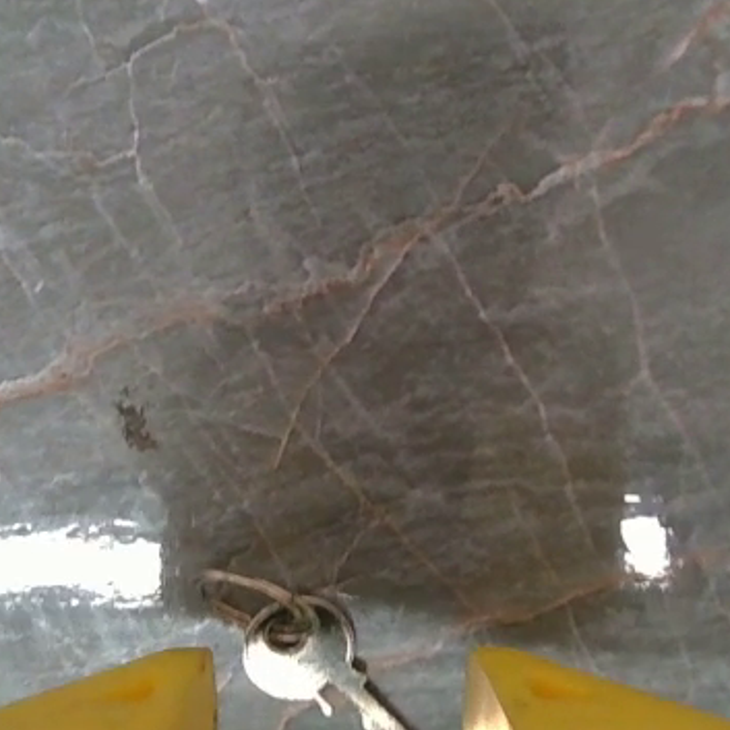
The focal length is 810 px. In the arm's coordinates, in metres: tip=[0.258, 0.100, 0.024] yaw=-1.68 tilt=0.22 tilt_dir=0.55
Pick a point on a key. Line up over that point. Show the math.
Key: at (319, 662)
Going straight down, the gripper lands at: (350, 635)
Offset right in the image: about -0.005 m
Offset up in the image: about -0.004 m
Image right, in the arm's axes = (cos(yaw), sin(yaw)) = (cos(-1.68), sin(-1.68)) = (-0.109, -0.994)
Image up, in the arm's axes = (-sin(yaw), cos(yaw)) = (0.994, -0.109)
Move = offset right * image right + offset up * image up = -0.005 * (-0.109, -0.994) + (-0.004) * (0.994, -0.109) = (-0.003, 0.005) m
Goal = tip + move = (0.258, 0.100) + (-0.003, 0.005) = (0.255, 0.105) m
Length of the move = sqrt((-0.003)^2 + 0.005^2) = 0.006 m
Lined up to begin with (within 0.02 m)? 0.006 < 0.02, so yes
